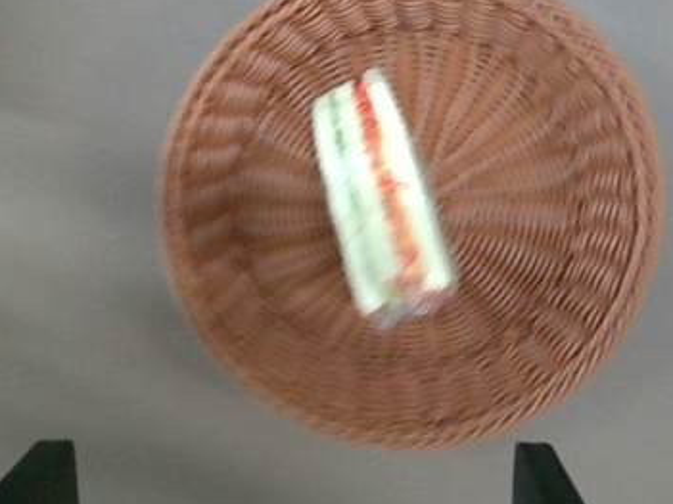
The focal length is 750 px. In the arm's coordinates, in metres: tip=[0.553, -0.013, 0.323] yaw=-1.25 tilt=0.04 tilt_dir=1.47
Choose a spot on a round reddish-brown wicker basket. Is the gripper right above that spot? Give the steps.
Round reddish-brown wicker basket: pixel (528, 117)
Where the gripper would land: (344, 252)
Error right in the picture ≈ 0.110 m
Error up in the picture ≈ 0.066 m
Picture right, in the arm's axes = (cos(yaw), sin(yaw)) = (cos(-1.25), sin(-1.25)) = (0.315, -0.949)
Picture up, in the arm's axes = (-sin(yaw), cos(yaw)) = (0.949, 0.315)
Move = error right · picture right + error up · picture up = 0.110 · (0.315, -0.949) + 0.066 · (0.949, 0.315) = (0.097, -0.084) m
Goal = tip + move = (0.553, -0.013) + (0.097, -0.084) = (0.650, -0.097) m
Length of the move = √(0.097² + (-0.084)²) = 0.128 m
Lined up (within 0.02 m)? 0.128 ≥ 0.02, so no
